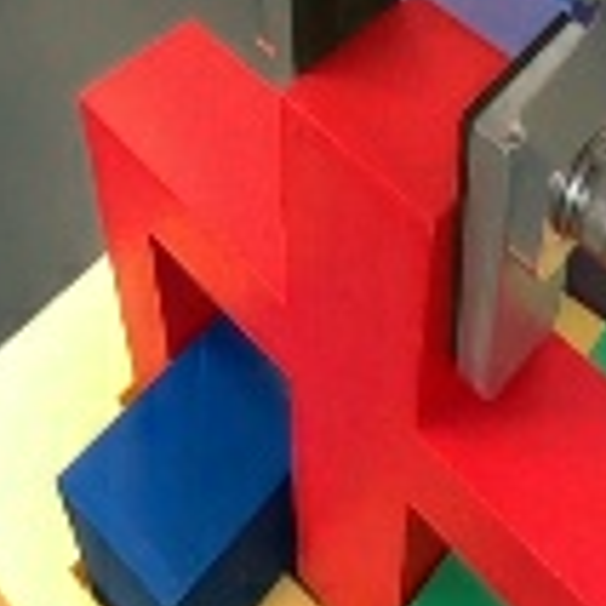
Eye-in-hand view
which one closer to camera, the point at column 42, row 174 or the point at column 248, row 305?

the point at column 248, row 305

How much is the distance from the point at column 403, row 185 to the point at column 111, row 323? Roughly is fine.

15 centimetres

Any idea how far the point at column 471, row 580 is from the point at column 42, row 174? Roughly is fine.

26 centimetres

